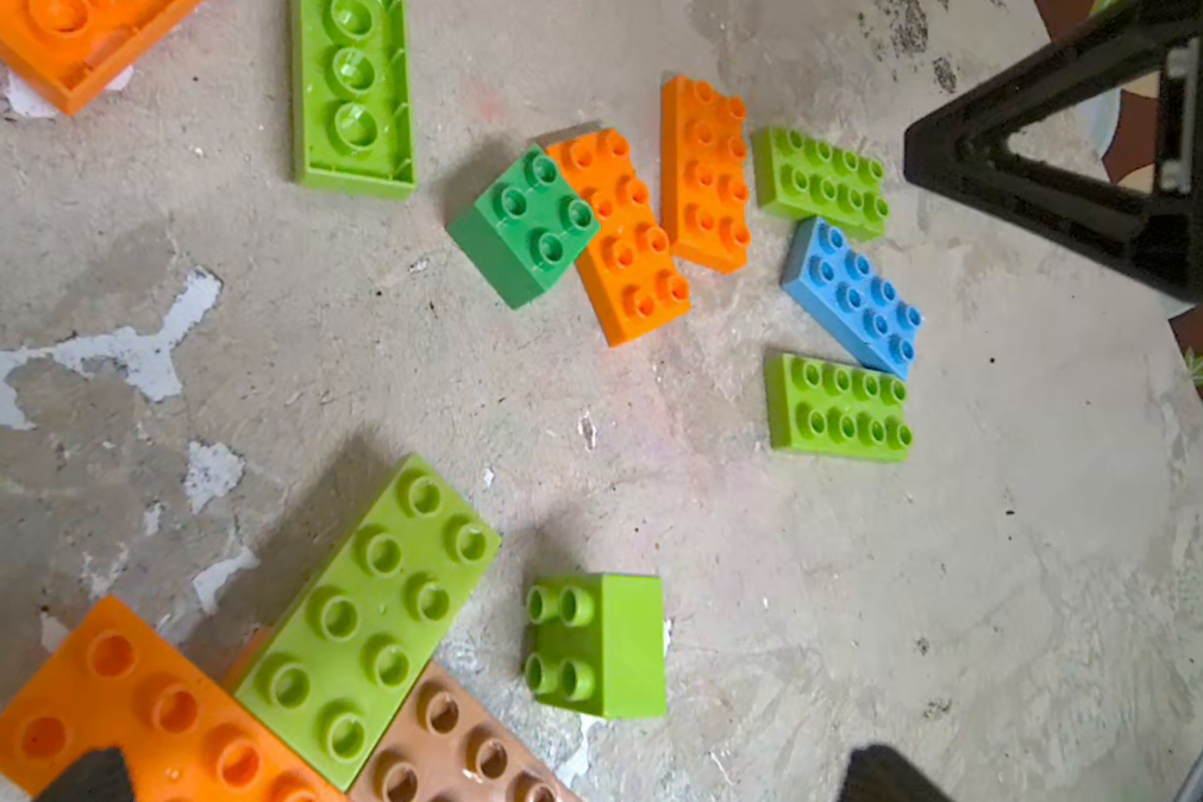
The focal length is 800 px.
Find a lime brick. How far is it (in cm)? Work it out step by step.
Pixel: (597, 619)
Edge pixels: (528, 646), (664, 646)
Apparent span = 664 - 528 = 136 px
Physical span ≈ 3.6 cm
Distance from the camera = focal length × physical span / apparent span = 800 × 3.6 / 136 = 21.2 cm
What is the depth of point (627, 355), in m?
0.262
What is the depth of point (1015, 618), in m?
0.334
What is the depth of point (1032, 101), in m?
0.195
